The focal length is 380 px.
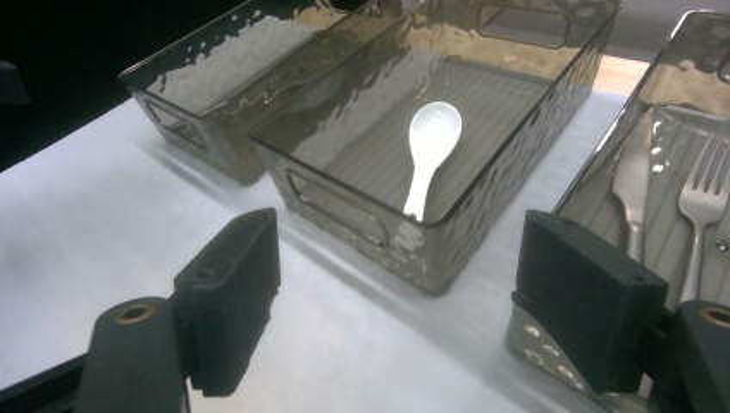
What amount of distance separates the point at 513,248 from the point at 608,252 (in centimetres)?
18.2

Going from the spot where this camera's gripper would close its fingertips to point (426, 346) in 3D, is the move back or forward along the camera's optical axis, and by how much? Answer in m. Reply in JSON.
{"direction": "forward", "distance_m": 0.105}

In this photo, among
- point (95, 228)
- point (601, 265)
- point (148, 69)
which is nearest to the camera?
point (601, 265)

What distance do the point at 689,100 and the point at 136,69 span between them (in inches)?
18.87

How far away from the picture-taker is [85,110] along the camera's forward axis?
506mm

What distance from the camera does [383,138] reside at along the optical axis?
34.1 centimetres

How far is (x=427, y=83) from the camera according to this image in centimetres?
38.6

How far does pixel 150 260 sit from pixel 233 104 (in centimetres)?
14.1

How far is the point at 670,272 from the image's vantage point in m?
0.219

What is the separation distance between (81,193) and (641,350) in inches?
17.58

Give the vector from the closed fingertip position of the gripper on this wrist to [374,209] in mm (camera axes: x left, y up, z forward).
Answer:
(4, 5, 84)

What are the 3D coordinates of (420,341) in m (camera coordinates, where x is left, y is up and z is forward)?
(-0.033, -0.080, 0.220)

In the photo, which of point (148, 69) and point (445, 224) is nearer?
point (445, 224)

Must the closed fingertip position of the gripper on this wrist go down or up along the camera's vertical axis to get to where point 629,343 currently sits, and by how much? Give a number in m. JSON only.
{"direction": "down", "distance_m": 0.018}

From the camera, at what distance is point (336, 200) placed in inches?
8.94

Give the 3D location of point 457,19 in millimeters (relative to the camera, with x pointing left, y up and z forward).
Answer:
(-95, 191, 381)

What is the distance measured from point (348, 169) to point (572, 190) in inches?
7.31

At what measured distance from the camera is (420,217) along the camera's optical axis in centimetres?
26.1

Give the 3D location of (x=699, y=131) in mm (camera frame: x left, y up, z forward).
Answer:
(-257, 57, 285)

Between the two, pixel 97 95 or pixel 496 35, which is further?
pixel 97 95

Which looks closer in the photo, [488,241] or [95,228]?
[488,241]

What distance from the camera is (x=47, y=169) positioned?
404mm

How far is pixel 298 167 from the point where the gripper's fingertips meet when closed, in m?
0.129

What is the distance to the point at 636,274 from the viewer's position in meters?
0.067

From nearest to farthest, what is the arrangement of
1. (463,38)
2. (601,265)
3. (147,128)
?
(601,265)
(463,38)
(147,128)

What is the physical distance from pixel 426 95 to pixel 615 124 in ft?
0.646

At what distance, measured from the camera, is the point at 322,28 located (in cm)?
51.3
